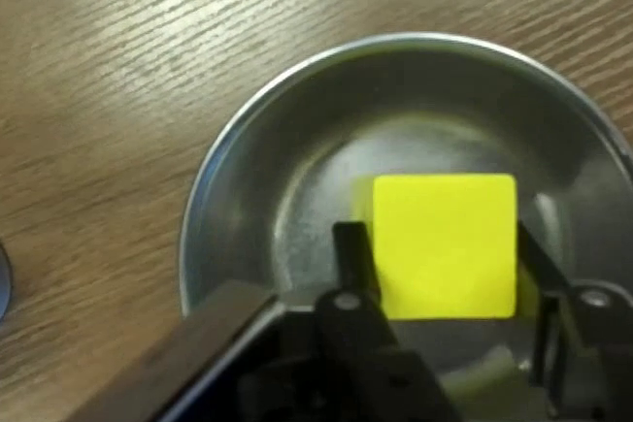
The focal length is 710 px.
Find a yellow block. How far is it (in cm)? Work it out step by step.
Location: (444, 232)
Edge pixels: (372, 247), (517, 247)
Apparent span = 517 − 372 = 145 px
Physical span ≈ 3.2 cm
Depth = focal length × physical span / apparent span = 710 × 3.2 / 145 = 15.7 cm
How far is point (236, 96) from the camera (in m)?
0.239
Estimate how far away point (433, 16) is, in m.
0.227
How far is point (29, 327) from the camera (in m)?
0.257
